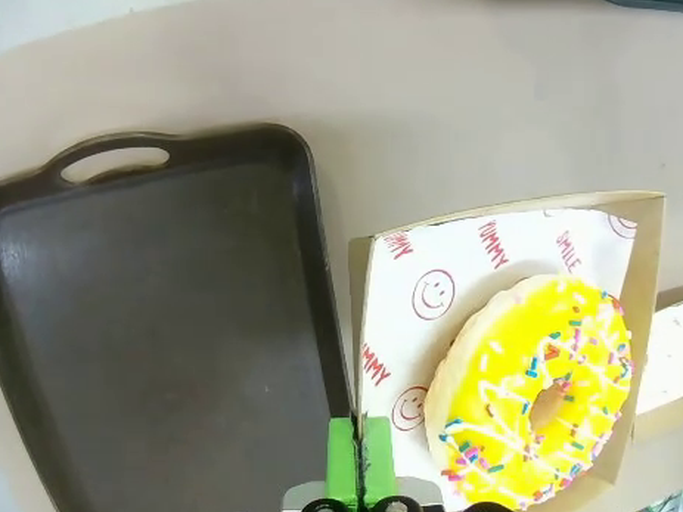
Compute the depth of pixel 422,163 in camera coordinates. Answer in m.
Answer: About 0.410 m
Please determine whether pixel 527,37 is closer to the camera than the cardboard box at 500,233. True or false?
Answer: False
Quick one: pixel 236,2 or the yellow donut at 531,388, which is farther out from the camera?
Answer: Pixel 236,2
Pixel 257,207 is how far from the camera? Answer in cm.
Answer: About 39.8 cm
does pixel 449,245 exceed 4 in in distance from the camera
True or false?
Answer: True
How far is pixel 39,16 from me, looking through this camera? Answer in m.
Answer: About 1.116 m
